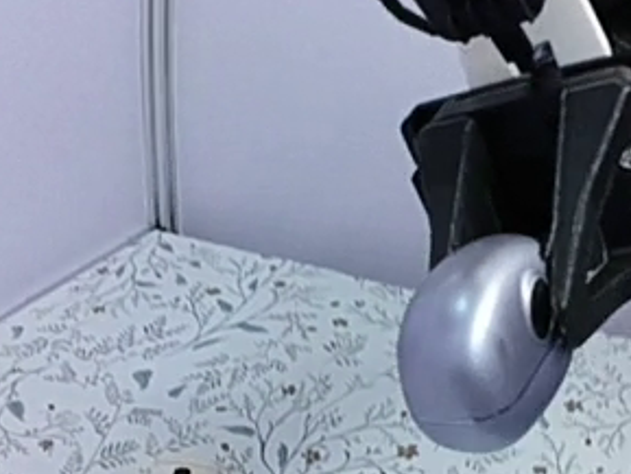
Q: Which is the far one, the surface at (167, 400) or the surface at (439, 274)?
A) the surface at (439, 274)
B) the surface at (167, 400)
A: B
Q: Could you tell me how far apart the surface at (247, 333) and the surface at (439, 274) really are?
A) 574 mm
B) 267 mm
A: A
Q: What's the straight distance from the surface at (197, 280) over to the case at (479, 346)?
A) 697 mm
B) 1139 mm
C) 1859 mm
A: A
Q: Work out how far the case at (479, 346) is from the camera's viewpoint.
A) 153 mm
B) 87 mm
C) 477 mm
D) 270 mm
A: A
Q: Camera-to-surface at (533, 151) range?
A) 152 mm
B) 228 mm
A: B
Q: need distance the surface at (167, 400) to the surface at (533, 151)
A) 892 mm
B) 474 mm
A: B
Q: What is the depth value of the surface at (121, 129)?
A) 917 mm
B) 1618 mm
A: A
